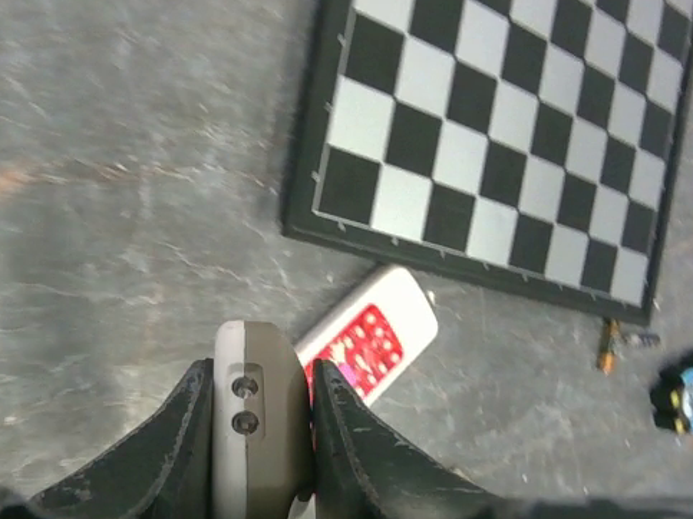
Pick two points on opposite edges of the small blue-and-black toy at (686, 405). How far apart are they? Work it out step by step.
Real size ~ 6.5 cm
Edge pixels: (682, 354), (689, 434)
Size in pixels = sqrt((689 - 682)**2 + (434 - 354)**2) = 80 px
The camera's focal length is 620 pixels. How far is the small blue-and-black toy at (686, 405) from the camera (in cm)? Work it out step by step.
Depth = focal length * real size / size in pixels = 620 * 6.5 / 80 = 50.4 cm
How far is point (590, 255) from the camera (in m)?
0.416
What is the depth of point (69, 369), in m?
0.282
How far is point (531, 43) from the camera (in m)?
0.374
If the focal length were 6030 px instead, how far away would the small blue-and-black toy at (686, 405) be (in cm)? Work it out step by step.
Depth = focal length * real size / size in pixels = 6030 * 6.5 / 80 = 489.9 cm
